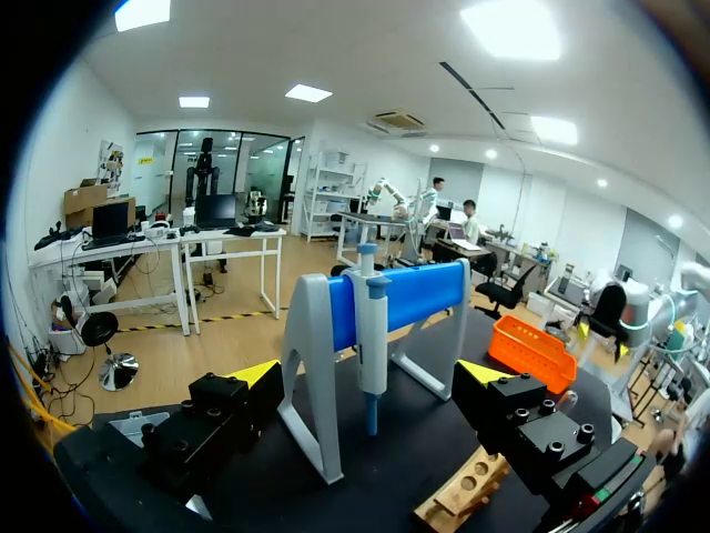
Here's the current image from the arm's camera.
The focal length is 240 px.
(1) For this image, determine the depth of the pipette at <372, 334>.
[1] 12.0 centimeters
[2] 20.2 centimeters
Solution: 2
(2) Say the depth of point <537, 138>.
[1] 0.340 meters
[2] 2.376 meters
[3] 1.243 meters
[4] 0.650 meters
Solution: 2
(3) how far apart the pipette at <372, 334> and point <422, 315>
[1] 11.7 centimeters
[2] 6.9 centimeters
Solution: 1
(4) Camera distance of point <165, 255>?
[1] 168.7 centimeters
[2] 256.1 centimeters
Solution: 2
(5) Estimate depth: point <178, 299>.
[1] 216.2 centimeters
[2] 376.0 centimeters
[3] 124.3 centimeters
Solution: 3
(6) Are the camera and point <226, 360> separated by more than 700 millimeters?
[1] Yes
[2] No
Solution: 1
